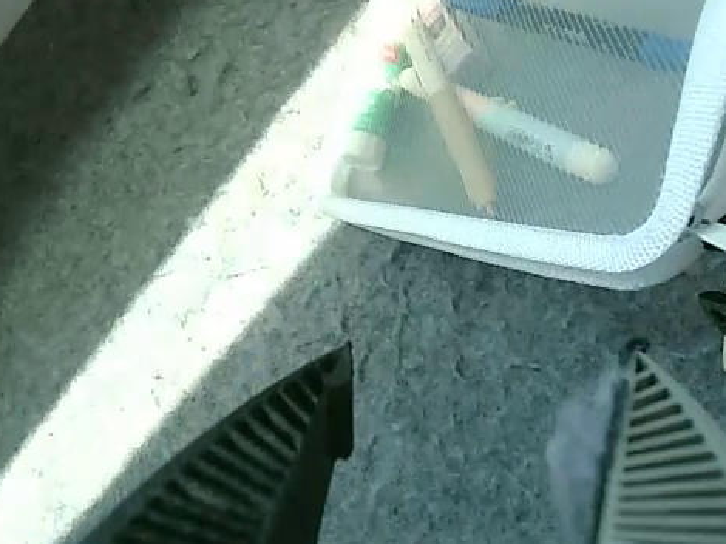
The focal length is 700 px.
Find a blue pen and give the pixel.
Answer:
[575,28]

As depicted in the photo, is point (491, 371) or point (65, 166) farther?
point (65, 166)

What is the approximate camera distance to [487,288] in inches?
12.58

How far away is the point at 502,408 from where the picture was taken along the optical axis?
1.015ft

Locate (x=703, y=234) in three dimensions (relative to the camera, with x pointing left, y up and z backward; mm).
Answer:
(-84, 9, -171)

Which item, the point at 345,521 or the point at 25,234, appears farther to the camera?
the point at 25,234

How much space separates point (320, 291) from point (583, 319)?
4.90 inches

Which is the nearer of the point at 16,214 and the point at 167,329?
the point at 167,329

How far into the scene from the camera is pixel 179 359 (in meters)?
0.364

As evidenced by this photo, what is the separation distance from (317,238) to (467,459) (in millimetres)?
127

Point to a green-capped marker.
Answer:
(374, 121)

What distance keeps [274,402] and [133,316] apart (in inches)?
11.08

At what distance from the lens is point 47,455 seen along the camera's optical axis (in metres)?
0.381

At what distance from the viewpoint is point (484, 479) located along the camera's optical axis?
308 millimetres

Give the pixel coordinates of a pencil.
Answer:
(451, 119)

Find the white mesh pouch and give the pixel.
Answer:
(607, 149)

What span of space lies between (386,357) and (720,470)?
9.52 inches

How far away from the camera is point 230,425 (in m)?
0.110

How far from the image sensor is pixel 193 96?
38.6cm

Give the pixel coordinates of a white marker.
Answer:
(539, 142)

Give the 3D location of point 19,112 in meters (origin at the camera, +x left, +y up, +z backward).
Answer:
(0.208, 0.097, -0.427)

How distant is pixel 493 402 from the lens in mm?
311
